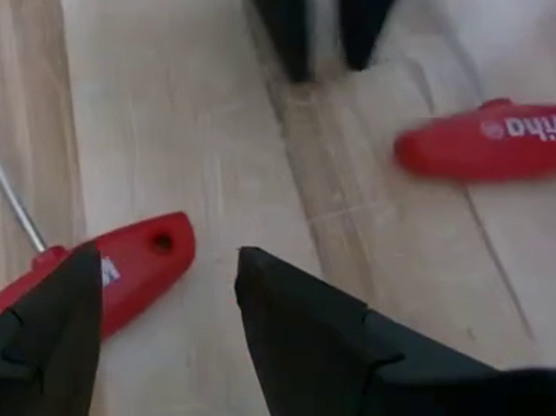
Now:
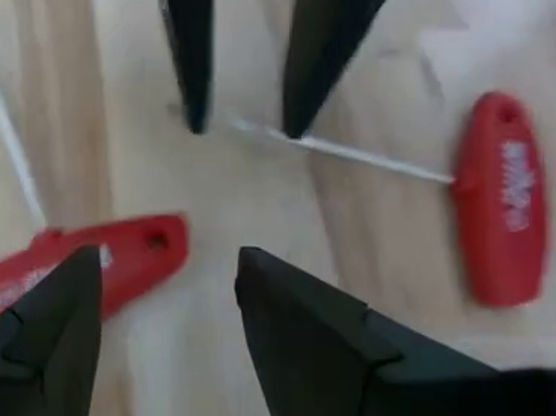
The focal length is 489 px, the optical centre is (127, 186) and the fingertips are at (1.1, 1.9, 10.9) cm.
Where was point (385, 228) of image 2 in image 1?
[376, 244]
